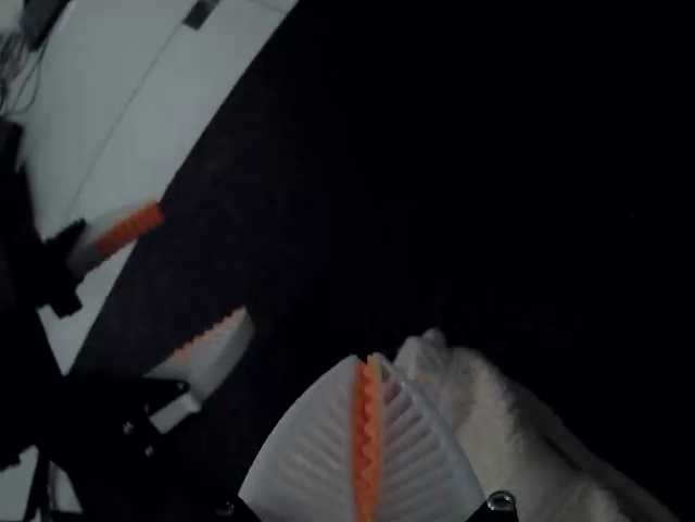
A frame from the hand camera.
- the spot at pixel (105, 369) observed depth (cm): 46
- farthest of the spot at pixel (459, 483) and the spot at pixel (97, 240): spot at pixel (97, 240)
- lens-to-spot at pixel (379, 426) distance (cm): 11
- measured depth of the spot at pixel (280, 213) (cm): 38
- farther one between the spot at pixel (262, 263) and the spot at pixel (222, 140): spot at pixel (222, 140)
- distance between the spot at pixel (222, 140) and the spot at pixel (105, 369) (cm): 21
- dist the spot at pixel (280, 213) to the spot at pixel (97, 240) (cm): 13
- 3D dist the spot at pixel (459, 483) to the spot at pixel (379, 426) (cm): 2
